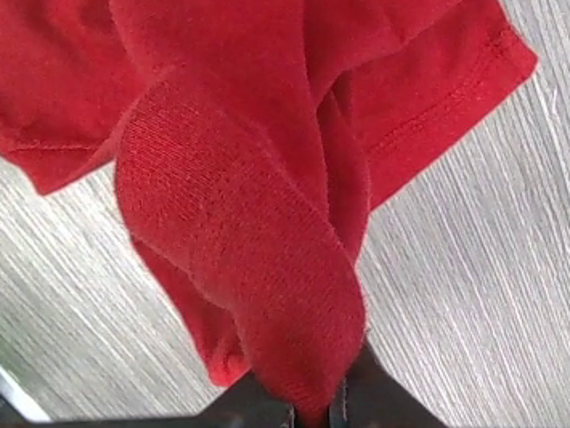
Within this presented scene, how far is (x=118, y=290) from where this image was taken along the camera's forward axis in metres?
0.299

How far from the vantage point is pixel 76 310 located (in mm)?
301

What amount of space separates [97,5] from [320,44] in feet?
0.292

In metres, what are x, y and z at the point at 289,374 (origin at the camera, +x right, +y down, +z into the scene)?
(0.001, 0.026, 0.099)

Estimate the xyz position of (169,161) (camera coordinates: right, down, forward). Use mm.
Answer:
(-18, -8, 103)

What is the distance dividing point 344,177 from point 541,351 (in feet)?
0.614

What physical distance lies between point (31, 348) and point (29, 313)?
19 millimetres

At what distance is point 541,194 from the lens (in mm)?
309

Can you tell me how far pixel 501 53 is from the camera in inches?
10.96

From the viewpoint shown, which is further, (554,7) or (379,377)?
(554,7)

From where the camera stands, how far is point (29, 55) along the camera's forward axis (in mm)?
257

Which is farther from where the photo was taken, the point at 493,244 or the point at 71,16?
the point at 493,244

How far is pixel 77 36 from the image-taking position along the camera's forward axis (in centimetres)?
25.6

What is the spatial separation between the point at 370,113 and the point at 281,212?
0.182m

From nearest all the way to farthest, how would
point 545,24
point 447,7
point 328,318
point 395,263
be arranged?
point 328,318 < point 447,7 < point 545,24 < point 395,263

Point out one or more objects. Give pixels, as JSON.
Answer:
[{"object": "shirt", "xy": [238, 79]}]

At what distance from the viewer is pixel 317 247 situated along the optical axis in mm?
102

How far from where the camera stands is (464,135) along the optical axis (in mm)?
292
